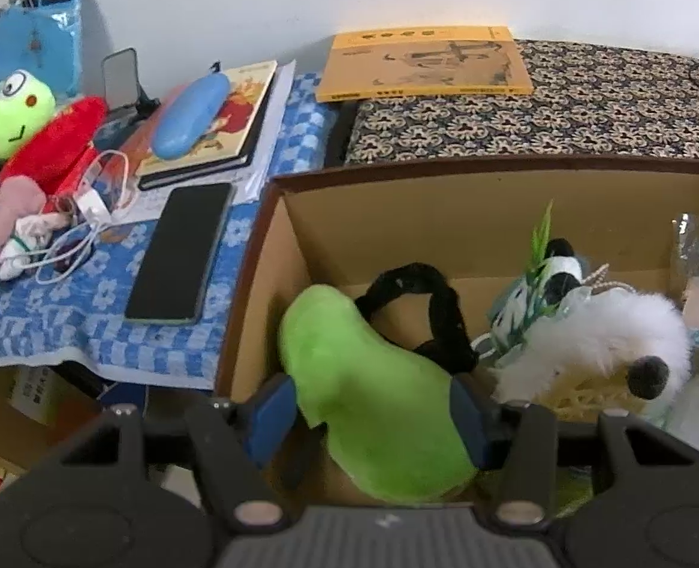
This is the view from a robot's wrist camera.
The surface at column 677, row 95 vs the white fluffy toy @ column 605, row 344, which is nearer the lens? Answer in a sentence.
It looks like the white fluffy toy @ column 605, row 344 is nearer.

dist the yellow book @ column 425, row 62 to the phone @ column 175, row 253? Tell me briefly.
Straight line: 14.7 inches.

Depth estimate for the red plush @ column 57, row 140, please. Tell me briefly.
18.9 inches.

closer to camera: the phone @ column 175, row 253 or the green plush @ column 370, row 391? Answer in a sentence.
The green plush is closest.

